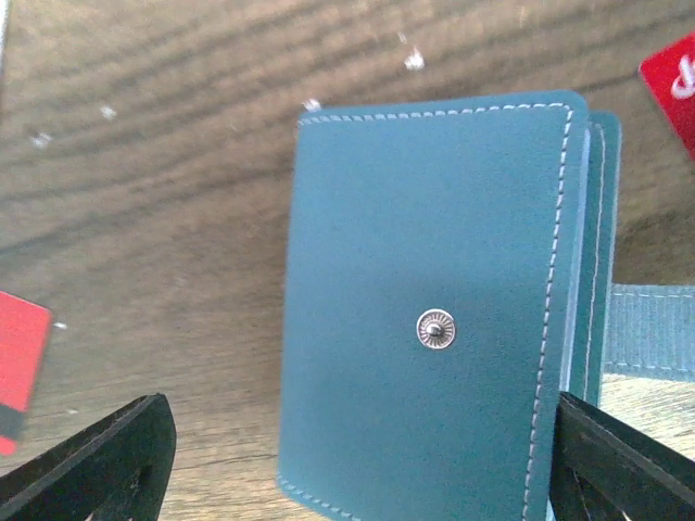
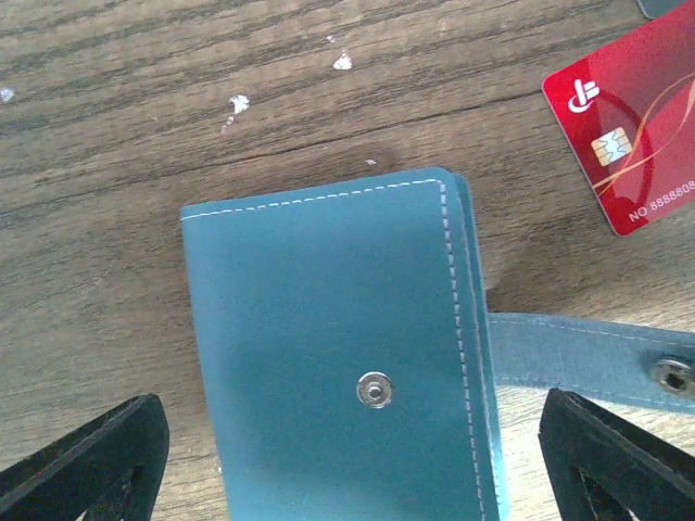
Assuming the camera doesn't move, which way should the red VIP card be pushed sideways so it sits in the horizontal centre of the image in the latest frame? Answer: left
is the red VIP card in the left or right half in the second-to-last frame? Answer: left
